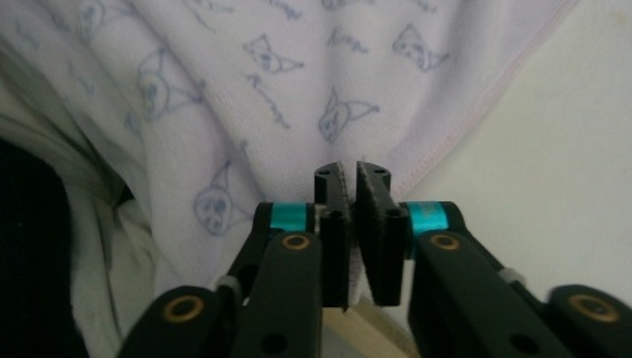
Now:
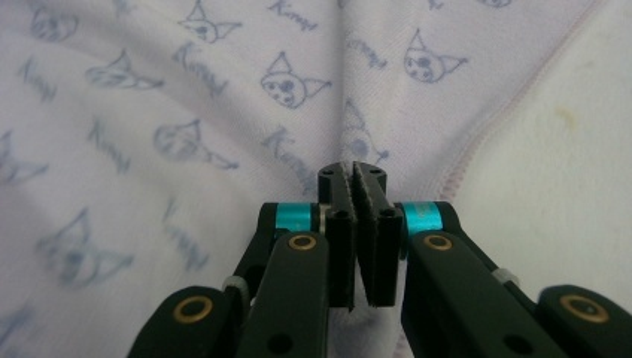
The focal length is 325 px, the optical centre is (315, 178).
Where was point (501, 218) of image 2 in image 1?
[555, 80]
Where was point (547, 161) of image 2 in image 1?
[597, 47]
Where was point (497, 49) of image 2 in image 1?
out of view
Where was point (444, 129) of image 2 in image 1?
[517, 20]
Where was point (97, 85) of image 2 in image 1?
out of view
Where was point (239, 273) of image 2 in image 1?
on the gripper
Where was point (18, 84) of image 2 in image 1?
out of view
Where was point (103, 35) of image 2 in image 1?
out of view
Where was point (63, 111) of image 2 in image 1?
out of view
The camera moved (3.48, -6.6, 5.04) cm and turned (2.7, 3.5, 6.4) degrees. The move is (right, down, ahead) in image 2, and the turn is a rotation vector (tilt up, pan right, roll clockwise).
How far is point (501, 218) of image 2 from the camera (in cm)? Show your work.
In image 1: (555, 80)
Lens distortion: small
With the camera's turn undone = (555, 80) rotated by (-2.7, -3.5, -6.4) degrees = (512, 77)
Disparity in y = 77 - 218 = -141 px
Pixels from centre = 77 - 178 = -101 px
Depth = (focal length * move down - pixels from centre * move ahead) / disparity = (325 * (-6.6) - (-101) * 5.04) / (-141) = (-2145 - (-509.04)) / (-141) = -1635.96 / (-141) = 11.6 cm
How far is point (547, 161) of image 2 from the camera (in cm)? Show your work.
In image 1: (597, 47)
Lens distortion: small
With the camera's turn undone = (597, 47) rotated by (-2.7, -3.5, -6.4) degrees = (545, 43)
Disparity in y = 43 - 161 = -118 px
Pixels from centre = 43 - 178 = -135 px
Depth = (focal length * move down - pixels from centre * move ahead) / disparity = (325 * (-6.6) - (-135) * 5.04) / (-118) = (-2145 - (-680.4)) / (-118) = -1464.6 / (-118) = 12.4 cm
